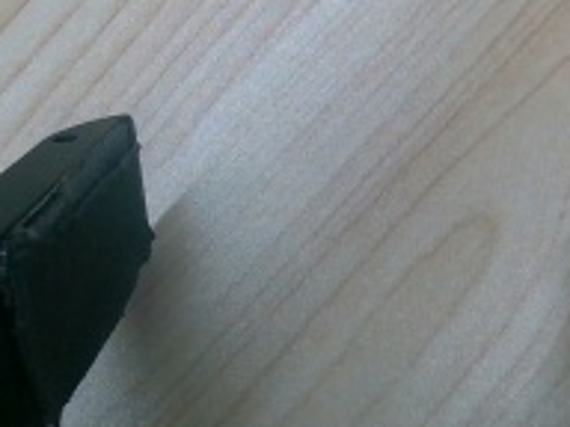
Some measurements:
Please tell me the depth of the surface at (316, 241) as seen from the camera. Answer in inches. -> It's 4.0 inches away.
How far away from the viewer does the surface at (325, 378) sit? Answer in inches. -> Somewhere near 3.8 inches.
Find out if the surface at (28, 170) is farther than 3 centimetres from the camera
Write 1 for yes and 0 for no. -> 1
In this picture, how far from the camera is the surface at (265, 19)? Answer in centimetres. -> 11.8 centimetres, roughly.
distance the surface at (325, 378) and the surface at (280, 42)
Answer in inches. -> About 2.3 inches.
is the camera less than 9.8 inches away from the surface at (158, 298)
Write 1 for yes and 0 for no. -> 1
